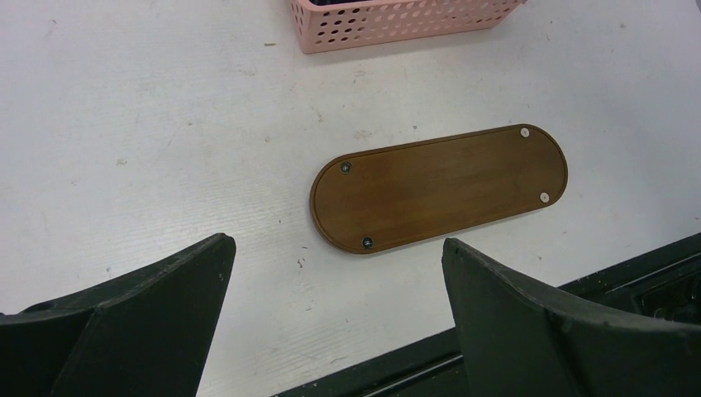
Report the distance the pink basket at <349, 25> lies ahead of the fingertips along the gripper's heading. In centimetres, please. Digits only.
28.8
